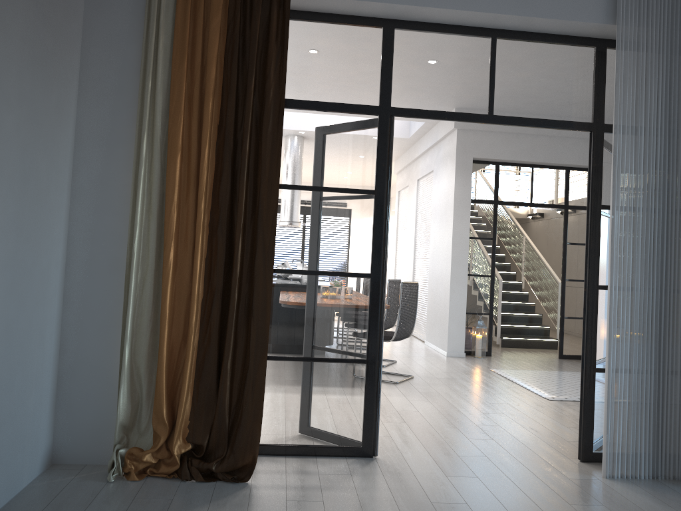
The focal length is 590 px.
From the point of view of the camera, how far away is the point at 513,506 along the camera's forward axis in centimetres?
295

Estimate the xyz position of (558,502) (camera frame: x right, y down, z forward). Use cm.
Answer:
(112, 135, 303)

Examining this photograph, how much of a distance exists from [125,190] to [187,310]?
0.76 meters

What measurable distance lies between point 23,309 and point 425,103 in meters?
2.51

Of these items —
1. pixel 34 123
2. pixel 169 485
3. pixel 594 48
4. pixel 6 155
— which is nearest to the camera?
pixel 6 155

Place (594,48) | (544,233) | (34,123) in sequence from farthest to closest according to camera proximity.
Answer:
1. (544,233)
2. (594,48)
3. (34,123)

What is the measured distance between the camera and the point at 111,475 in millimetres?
2969

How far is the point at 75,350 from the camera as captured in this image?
323 cm

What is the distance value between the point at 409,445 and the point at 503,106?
2.27 meters

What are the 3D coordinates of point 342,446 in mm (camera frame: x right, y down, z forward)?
(14, 1247, 3558)

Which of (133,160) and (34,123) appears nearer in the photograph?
(34,123)

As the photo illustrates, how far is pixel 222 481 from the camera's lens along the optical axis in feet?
10.1

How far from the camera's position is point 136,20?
10.9 feet

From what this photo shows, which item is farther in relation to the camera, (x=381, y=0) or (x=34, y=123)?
(x=381, y=0)

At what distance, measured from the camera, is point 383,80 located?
3.66 meters

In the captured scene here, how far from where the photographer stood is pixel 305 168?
3.60 m

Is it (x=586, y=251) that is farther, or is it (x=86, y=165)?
(x=586, y=251)

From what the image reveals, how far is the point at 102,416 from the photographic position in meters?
3.23

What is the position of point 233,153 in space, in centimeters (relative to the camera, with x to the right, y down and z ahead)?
(-59, -48, 326)

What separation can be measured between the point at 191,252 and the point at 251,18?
135 centimetres

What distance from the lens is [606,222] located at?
12.4 feet

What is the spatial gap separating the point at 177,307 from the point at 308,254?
2.75 feet

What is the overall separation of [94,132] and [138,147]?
0.27m
